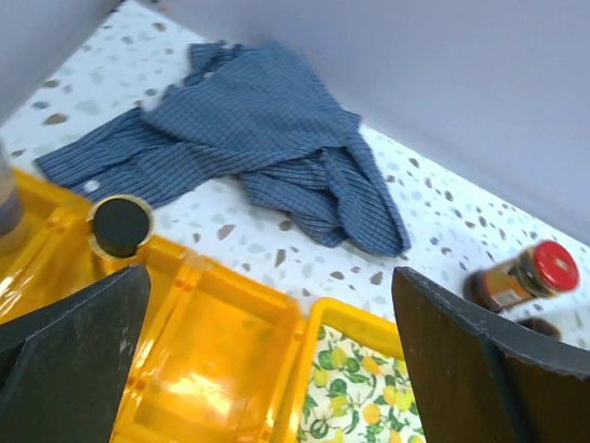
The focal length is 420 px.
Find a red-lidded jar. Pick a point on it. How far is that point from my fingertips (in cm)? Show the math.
Where the fingertips would meet: at (269, 274), depth ≈ 14.8 cm
Red-lidded jar: at (528, 274), depth ≈ 50.1 cm
Ahead = object depth − fingertip depth = 50.1 − 14.8 = 35.3 cm
Right of the fingertips ≈ 29.2 cm
Down from the fingertips ≈ 5.9 cm
Total distance = √(ahead² + right² + down²) = √(35.3² + 29.2² + 5.9²) = 46.2 cm
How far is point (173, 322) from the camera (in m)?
0.363
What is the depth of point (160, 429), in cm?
38.6
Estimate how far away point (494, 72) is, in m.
0.589
